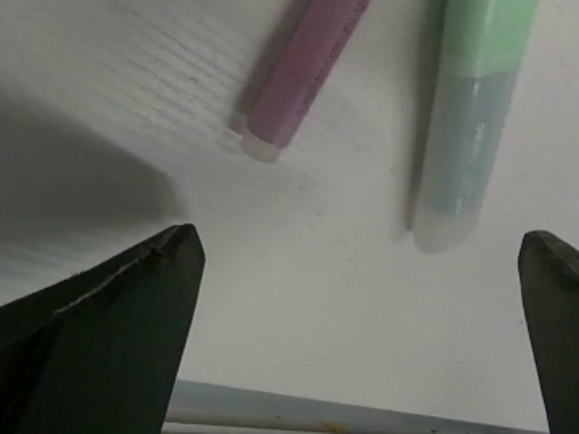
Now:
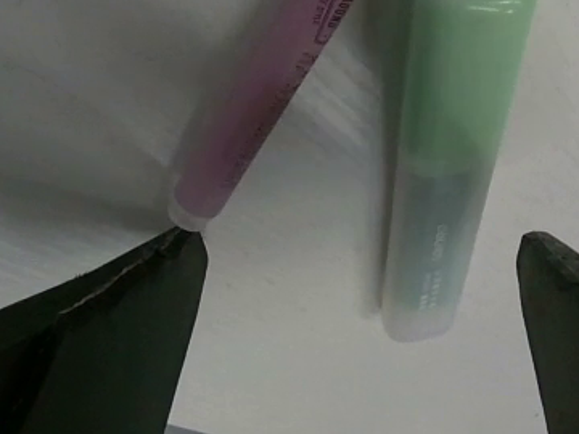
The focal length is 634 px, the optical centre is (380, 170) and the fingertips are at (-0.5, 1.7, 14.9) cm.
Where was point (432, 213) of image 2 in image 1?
[469, 114]
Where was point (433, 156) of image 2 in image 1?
[476, 57]
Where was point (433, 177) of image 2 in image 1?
[473, 78]
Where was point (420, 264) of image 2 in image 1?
[457, 167]
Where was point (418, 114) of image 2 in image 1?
[465, 18]
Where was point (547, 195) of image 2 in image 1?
[539, 98]
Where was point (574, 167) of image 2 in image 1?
[560, 70]
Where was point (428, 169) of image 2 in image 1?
[471, 70]
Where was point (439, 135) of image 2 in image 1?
[483, 36]
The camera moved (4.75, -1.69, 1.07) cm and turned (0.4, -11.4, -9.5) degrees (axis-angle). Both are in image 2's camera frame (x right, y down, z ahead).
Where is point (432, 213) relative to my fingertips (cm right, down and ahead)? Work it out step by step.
Same point in image 1: (469, 114)
Lens distortion: small
With the camera's turn undone = (469, 114) rotated by (-0.4, 11.4, 9.5) degrees = (611, 143)
Disparity in x = 611 - 432 = 179 px
Pixels from centre = 611 - 380 = 231 px
Depth = (focal length × move right - pixels from centre × move ahead) / disparity = (634 × 4.75 - 231 × 1.07) / 179 = (3011.5 - 247.17) / 179 = 2764.33 / 179 = 15.4 cm
Right of the camera = (x - centre x) × depth / focal length = (432 - 380) × 15.4 / 634 = 1.3 cm
Down from the camera = (y - centre y) × depth / focal length = (213 - 170) × 15.4 / 634 = 1.0 cm
Offset = (right, down, depth) - fingertips = (1.3, 1.0, 15.4) - (-0.5, 1.7, 14.9) = (1.8, -0.7, 0.5) cm
Between the fingers? maybe
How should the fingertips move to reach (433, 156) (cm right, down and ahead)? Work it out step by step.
Same point in image 1: (476, 57)
Lens distortion: small
With the camera's turn undone = (476, 57) rotated by (-0.4, 11.4, 9.5) degrees = (629, 85)
Disparity in x = 629 - 433 = 196 px
Pixels from centre = 629 - 380 = 249 px
Depth = (focal length × move right - pixels from centre × move ahead) / disparity = (634 × 4.75 - 249 × 1.07) / 196 = (3011.5 - 266.43) / 196 = 2745.07 / 196 = 14.0 cm
Right of the camera = (x - centre x) × depth / focal length = (433 - 380) × 14.0 / 634 = 1.2 cm
Down from the camera = (y - centre y) × depth / focal length = (156 - 170) × 14.0 / 634 = -0.3 cm
Offset = (right, down, depth) - fingertips = (1.2, -0.3, 14.0) - (-0.5, 1.7, 14.9) = (1.7, -2.0, -0.9) cm
Between the fingers? no
